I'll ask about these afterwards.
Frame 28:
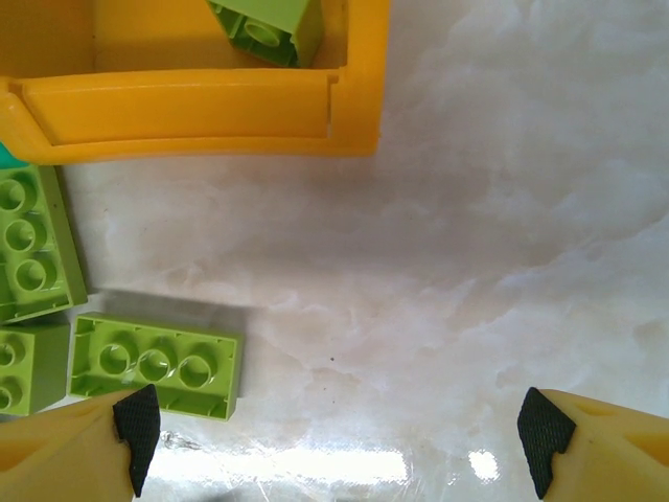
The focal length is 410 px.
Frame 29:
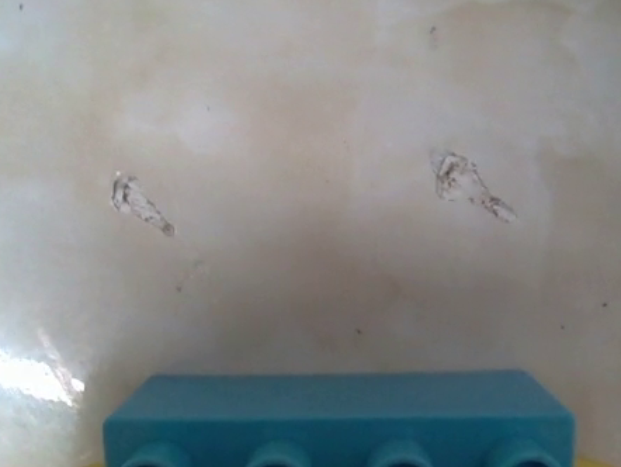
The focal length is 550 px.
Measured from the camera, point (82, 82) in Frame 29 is 3.5 inches away.
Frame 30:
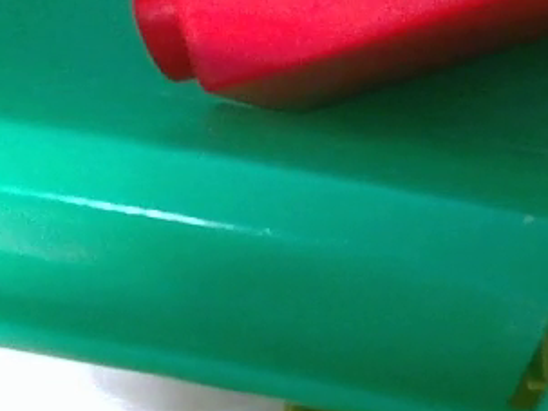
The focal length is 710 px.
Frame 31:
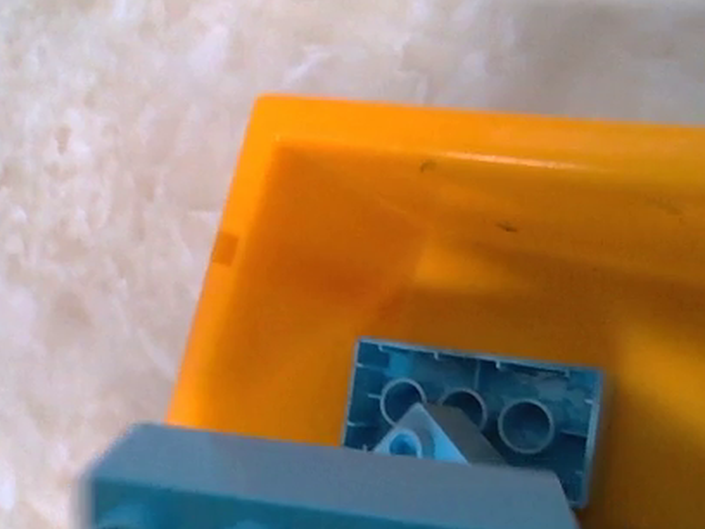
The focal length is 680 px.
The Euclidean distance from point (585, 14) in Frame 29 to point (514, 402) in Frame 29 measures 2.4 inches.
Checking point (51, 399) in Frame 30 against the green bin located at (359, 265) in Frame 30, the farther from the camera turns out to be point (51, 399) in Frame 30.
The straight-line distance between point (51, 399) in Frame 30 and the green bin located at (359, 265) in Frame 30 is 2.8 inches.
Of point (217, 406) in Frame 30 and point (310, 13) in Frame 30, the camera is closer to point (310, 13) in Frame 30.
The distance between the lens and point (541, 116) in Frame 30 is 3.1 inches.
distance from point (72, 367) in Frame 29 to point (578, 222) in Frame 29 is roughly 3.4 inches
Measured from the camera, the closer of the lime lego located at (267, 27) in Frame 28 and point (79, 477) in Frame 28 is point (79, 477) in Frame 28.
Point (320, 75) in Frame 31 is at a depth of 9.6 inches.
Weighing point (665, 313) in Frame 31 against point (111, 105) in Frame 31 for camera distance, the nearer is point (665, 313) in Frame 31.
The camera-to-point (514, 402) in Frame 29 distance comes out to 2.9 inches.
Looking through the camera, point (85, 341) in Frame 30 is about 2.4 inches away.
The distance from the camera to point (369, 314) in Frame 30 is 2.0 inches.
